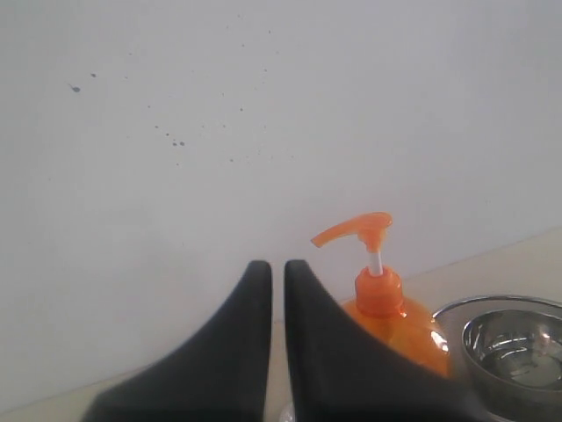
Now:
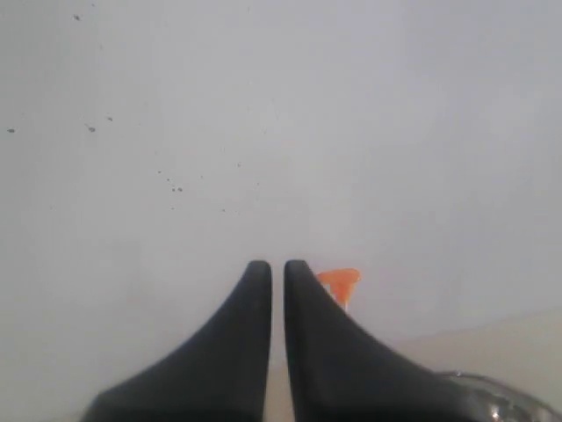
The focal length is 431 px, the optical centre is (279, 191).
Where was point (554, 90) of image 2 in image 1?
out of view
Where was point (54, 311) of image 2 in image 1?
[73, 285]
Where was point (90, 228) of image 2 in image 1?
[93, 196]
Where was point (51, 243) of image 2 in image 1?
[56, 217]
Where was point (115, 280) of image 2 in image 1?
[130, 247]
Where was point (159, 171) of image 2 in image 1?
[157, 128]
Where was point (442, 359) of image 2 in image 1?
[478, 289]
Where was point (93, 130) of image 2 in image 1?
[78, 90]
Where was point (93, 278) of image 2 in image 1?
[107, 247]
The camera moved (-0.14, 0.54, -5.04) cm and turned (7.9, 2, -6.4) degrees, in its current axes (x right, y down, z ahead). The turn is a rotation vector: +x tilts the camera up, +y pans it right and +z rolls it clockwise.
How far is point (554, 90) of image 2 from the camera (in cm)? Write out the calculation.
Match in image 1: out of view, so can't triangulate
Depth ≈ 68.2 cm
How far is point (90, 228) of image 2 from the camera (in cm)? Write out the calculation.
Match in image 1: (93, 196)
Lens distortion: small
Corrected for the turn = (93, 196) rotated by (-7.9, -2, 6.4) degrees = (71, 234)
Disparity in x = 71 − 90 = -19 px
Pixels from centre = 71 − 279 = -208 px
Depth = (focal length × move right − pixels from centre × move ahead) / disparity = (431 × (-0.14) − (-208) × (-5.04)) / (-19) = (-60.34 − 1048.32) / (-19) = -1108.66 / (-19) = 58.4 cm
